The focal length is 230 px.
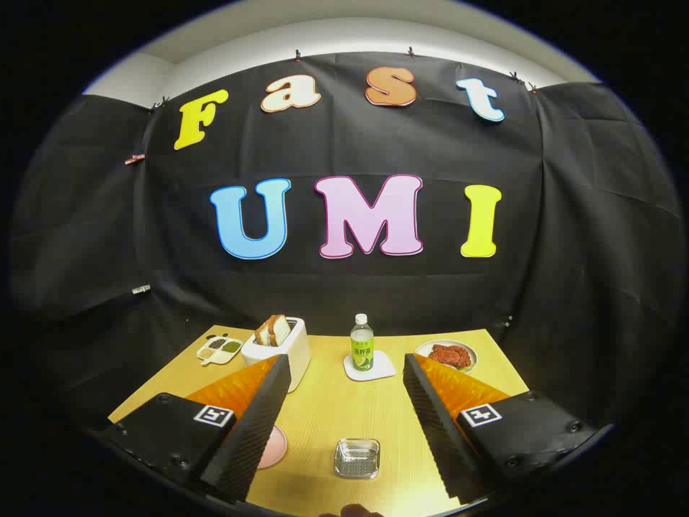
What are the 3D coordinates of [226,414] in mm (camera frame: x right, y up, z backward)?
(-47, -69, -63)

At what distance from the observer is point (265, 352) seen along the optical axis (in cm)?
49.9

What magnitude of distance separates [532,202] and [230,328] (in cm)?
141.6

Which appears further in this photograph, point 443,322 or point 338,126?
point 443,322

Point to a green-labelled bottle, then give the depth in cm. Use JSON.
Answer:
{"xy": [361, 346], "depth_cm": 56.7}

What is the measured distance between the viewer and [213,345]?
0.736 m

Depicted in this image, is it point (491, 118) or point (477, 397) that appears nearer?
point (477, 397)

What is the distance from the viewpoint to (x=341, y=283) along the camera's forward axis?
0.838 m

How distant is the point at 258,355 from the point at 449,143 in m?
0.954

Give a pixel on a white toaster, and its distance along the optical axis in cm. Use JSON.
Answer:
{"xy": [288, 346], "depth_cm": 53.6}

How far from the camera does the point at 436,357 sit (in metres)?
0.587

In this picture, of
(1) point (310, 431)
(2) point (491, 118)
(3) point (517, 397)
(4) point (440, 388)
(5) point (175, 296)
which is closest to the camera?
(3) point (517, 397)

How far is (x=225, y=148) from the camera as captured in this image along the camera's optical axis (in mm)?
760

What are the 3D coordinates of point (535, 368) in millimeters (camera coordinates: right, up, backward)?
(801, -521, -629)

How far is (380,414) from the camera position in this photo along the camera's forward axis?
1.395ft

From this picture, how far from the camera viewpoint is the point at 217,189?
803mm

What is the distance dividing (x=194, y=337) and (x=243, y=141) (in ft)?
3.544

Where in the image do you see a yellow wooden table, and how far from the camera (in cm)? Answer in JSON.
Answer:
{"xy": [325, 409], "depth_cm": 45.6}

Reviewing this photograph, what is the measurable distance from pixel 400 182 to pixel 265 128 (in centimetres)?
56.0

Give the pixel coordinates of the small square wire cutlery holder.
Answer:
(357,457)

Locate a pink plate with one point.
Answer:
(275, 446)

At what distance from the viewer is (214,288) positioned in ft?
2.982

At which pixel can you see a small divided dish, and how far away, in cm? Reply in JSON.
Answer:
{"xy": [219, 350], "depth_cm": 70.6}
